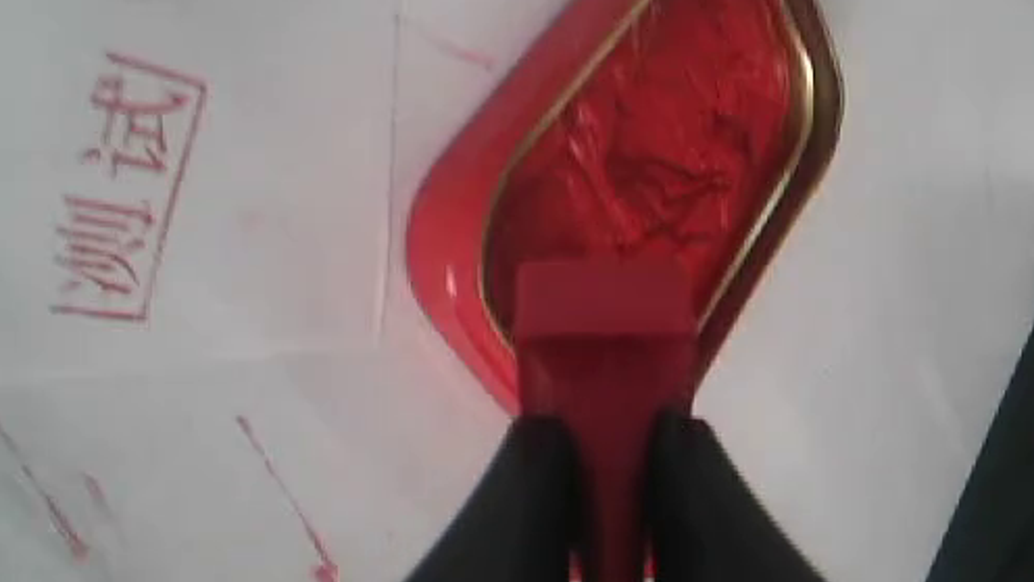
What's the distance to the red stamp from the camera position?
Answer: 157 millimetres
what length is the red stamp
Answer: 39 millimetres
